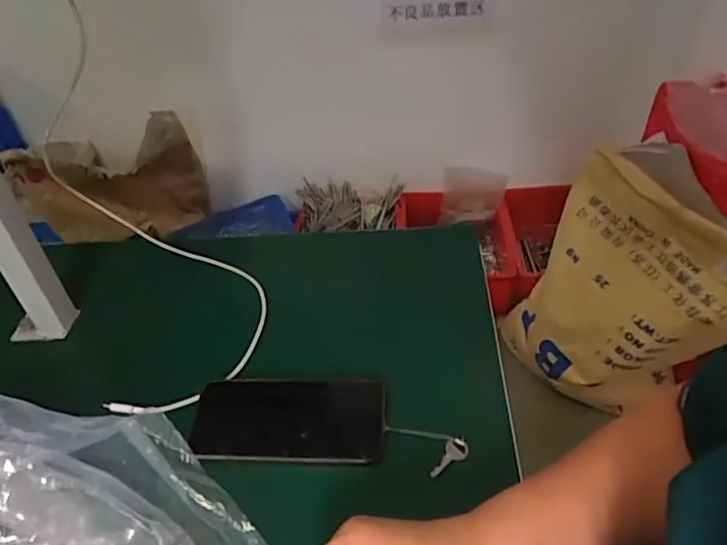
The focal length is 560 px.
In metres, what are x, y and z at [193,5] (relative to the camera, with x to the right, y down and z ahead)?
(-0.279, -0.438, 0.917)

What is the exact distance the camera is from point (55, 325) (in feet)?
1.821

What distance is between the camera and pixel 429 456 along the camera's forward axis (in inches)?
17.52

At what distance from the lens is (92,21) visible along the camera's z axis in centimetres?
112.6

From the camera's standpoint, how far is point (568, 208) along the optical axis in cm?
114.0

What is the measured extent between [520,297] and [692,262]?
0.472 m

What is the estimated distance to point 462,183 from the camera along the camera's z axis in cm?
164.4

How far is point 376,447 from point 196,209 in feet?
4.238

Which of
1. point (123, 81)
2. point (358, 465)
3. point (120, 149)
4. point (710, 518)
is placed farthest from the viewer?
point (120, 149)

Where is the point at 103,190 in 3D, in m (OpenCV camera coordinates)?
(-0.622, -0.195, 1.328)

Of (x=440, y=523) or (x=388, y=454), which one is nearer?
(x=440, y=523)

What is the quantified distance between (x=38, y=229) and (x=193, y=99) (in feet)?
1.730

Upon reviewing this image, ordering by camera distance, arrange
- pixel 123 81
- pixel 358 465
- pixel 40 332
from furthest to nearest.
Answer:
pixel 123 81
pixel 40 332
pixel 358 465

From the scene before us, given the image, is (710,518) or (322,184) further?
(322,184)

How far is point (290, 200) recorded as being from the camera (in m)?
1.630

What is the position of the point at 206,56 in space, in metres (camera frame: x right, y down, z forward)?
(-0.296, -0.408, 1.052)

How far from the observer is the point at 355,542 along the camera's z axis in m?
0.319

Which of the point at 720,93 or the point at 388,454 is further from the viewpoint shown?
the point at 720,93

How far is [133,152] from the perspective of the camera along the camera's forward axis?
1.469 metres

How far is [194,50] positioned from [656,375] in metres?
1.148

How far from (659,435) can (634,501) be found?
0.046 metres

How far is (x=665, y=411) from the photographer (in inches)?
15.39

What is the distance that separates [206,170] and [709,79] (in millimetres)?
1204
